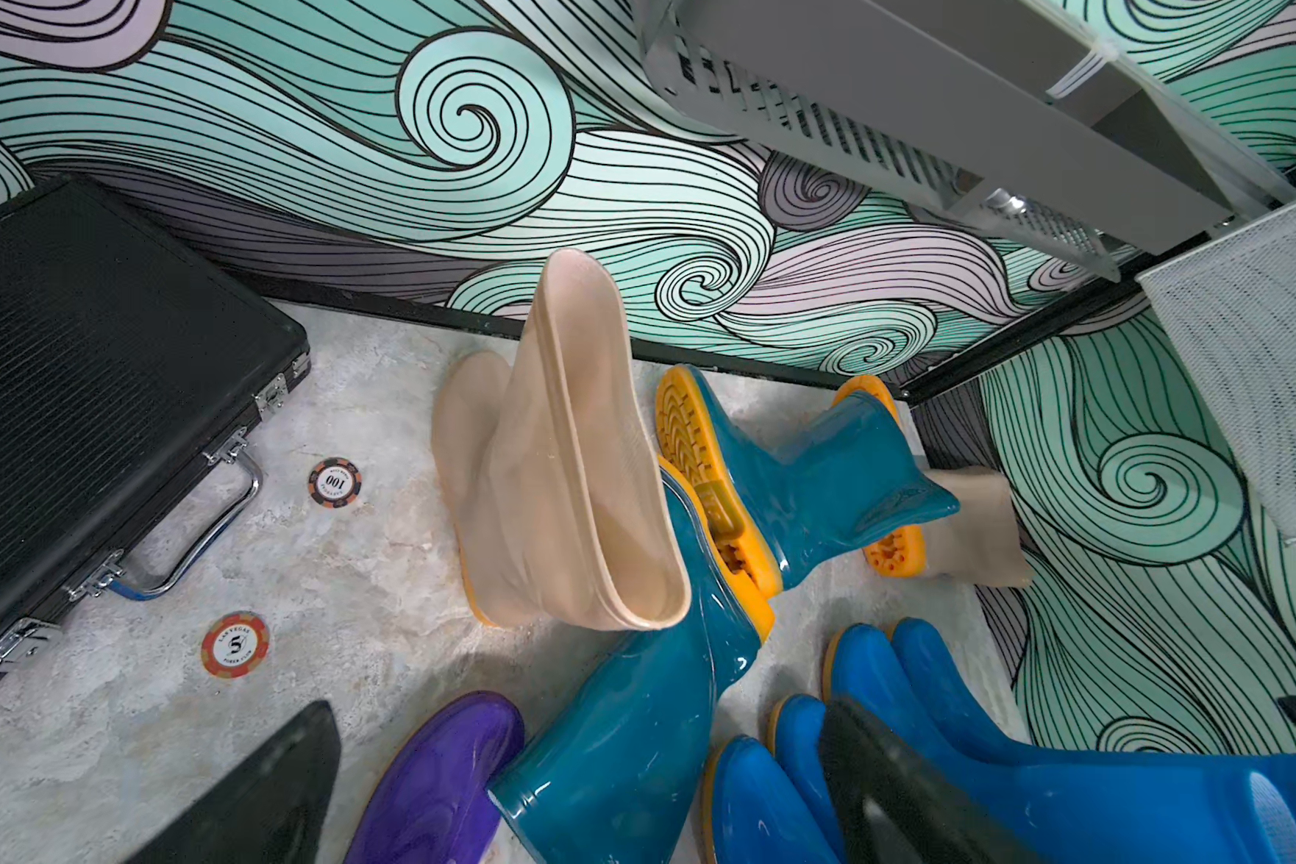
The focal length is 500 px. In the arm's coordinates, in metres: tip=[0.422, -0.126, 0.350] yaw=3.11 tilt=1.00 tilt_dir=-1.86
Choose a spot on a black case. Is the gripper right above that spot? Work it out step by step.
Black case: at (37, 410)
Spot straight below the gripper: (418, 708)
Offset right in the image ≈ -0.261 m
Offset up in the image ≈ 0.156 m
Image right, in the arm's axes = (cos(yaw), sin(yaw)) = (cos(3.11), sin(3.11)) = (-1.000, 0.032)
Image up, in the arm's axes = (-sin(yaw), cos(yaw)) = (-0.032, -1.000)
Move = offset right · image right + offset up · image up = -0.261 · (-1.000, 0.032) + 0.156 · (-0.032, -1.000) = (0.256, -0.164) m
New position = tip + move = (0.422, -0.126) + (0.256, -0.164) = (0.678, -0.290) m
Distance to move = √(0.256² + (-0.164)²) = 0.304 m
Lined up (within 0.02 m)? 0.304 ≥ 0.02, so no
